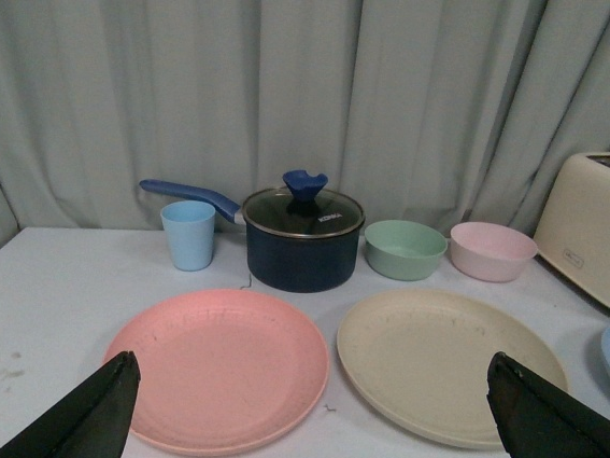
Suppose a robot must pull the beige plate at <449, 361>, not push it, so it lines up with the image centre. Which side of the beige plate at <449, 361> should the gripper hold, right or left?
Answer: left
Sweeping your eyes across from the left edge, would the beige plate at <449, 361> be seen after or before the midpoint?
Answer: after
